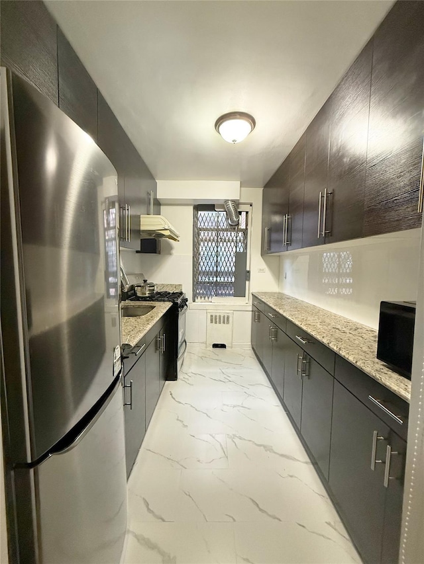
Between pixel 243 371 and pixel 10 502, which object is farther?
pixel 243 371

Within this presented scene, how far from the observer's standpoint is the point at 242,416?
77.5 inches

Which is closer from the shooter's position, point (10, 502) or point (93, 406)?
point (10, 502)

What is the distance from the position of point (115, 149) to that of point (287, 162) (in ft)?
5.48

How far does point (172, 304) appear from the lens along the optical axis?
2627 mm

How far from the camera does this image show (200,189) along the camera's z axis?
10.6 feet

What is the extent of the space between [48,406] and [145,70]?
5.64ft

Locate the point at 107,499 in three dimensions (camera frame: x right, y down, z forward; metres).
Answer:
(-0.38, 0.79, 0.84)

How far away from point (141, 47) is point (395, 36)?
118 centimetres

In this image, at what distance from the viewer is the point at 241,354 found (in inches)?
134

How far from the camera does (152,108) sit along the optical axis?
66.2 inches

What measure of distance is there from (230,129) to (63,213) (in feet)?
5.41

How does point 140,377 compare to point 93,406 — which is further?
point 140,377

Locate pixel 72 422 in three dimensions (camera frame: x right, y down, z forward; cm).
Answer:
(-41, 41, 67)

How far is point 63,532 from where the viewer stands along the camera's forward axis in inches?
25.0

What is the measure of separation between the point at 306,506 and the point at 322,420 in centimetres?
45

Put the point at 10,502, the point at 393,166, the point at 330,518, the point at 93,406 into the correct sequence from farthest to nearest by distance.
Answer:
the point at 330,518, the point at 393,166, the point at 93,406, the point at 10,502

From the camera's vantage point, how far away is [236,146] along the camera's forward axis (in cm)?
223

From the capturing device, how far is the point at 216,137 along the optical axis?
2061 millimetres

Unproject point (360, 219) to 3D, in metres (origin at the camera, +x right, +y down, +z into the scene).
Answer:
(0.79, -0.33, 1.22)

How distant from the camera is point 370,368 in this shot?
3.07ft

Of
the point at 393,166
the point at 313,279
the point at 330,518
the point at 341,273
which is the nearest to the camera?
the point at 393,166

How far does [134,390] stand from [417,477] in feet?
4.17
